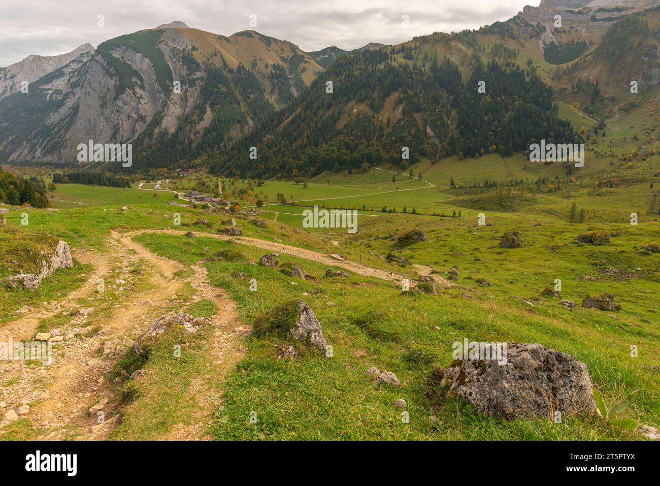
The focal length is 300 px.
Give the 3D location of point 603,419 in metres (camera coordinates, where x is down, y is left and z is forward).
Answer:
(4.72, -7.32, 8.05)

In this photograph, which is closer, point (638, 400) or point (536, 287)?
point (638, 400)

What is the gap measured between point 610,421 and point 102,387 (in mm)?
15346

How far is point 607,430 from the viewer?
7.55m

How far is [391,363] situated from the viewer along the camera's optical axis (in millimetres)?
12469

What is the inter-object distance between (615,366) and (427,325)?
290 inches

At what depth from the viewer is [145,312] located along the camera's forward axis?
637 inches

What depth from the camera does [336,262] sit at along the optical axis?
1641 inches

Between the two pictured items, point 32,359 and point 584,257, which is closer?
point 32,359

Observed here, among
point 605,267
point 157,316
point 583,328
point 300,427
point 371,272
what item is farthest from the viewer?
point 605,267

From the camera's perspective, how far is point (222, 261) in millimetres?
26266

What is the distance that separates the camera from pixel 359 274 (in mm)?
34688

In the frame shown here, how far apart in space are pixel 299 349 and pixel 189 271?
47.9 ft

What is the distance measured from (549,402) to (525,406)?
657mm

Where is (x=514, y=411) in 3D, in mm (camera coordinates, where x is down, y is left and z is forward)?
(4671, -5114, 8344)

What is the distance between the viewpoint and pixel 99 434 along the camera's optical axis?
792 centimetres

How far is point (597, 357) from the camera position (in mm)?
12266

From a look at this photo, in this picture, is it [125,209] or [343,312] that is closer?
[343,312]

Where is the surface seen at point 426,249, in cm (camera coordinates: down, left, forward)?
(154, -2424, 7588)

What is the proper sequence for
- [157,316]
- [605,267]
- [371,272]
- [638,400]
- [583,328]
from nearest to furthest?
[638,400] < [157,316] < [583,328] < [371,272] < [605,267]
